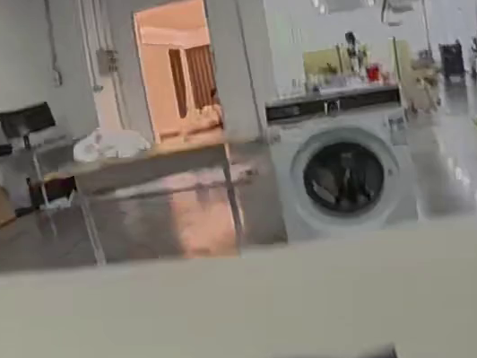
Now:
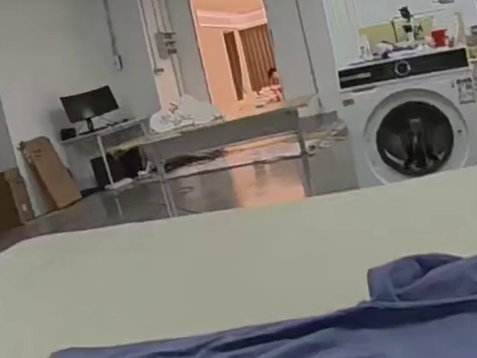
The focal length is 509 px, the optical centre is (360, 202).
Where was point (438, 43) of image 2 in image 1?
[372, 79]
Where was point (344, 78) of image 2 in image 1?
[272, 114]
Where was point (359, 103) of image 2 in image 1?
[287, 140]
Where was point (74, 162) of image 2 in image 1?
[10, 180]
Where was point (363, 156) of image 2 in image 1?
[290, 196]
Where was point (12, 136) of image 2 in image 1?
out of view
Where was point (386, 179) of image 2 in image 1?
[315, 222]
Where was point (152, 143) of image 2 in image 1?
[79, 173]
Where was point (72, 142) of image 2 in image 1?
[7, 159]
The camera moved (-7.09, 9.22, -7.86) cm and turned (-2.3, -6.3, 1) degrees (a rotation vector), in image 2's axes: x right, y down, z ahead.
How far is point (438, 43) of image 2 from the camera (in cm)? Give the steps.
Same point in image 1: (372, 79)
Lens distortion: too large to triangulate
Estimated depth ≈ 228.2 cm
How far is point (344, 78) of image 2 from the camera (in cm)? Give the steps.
Same point in image 1: (272, 114)
Lens distortion: small
With the camera's turn undone = (272, 114) rotated by (2.3, 6.3, -1) degrees = (327, 95)
Parallax in x = 327 − 344 = -17 px
Pixels from centre = 327 − 360 = -33 px
Depth = (focal length × move right − pixels from centre × move ahead) ÷ parallax = (509 × (-7.09) − (-33) × (-7.86)) ÷ (-17) = (-3608.81 − 259.38) ÷ (-17) = -3868.19 ÷ (-17) = 227.5 cm
